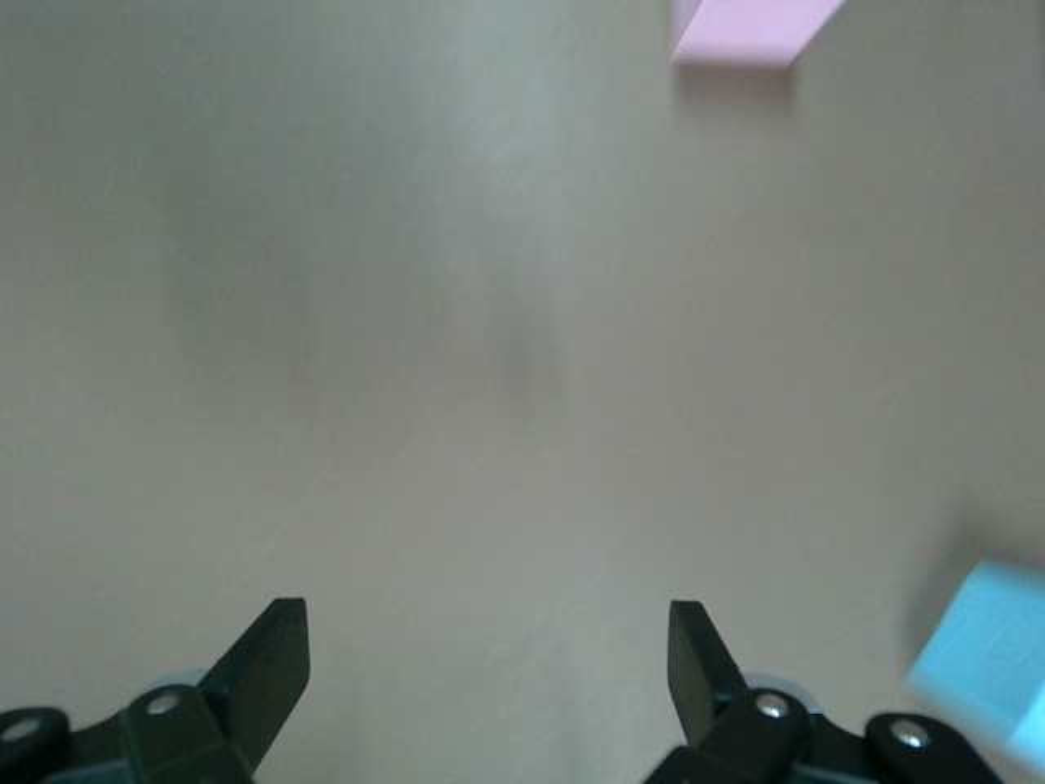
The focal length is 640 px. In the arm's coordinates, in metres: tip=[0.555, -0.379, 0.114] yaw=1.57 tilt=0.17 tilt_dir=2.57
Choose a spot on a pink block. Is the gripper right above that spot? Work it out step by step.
Pink block: at (763, 33)
Spot straight below the gripper: (481, 551)
Offset right in the picture: about 0.128 m
Offset up in the picture: about 0.230 m
Picture right, in the arm's axes = (cos(yaw), sin(yaw)) = (cos(1.57), sin(1.57)) = (0.001, 1.000)
Picture up, in the arm's axes = (-sin(yaw), cos(yaw)) = (-1.000, 0.001)
Move = offset right * picture right + offset up * picture up = 0.128 * (0.001, 1.000) + 0.230 * (-1.000, 0.001) = (-0.230, 0.128) m
Goal = tip + move = (0.555, -0.379) + (-0.230, 0.128) = (0.325, -0.251) m
Length of the move = sqrt((-0.230)^2 + 0.128^2) = 0.263 m
Lined up (within 0.02 m)? 0.263 >= 0.02, so no
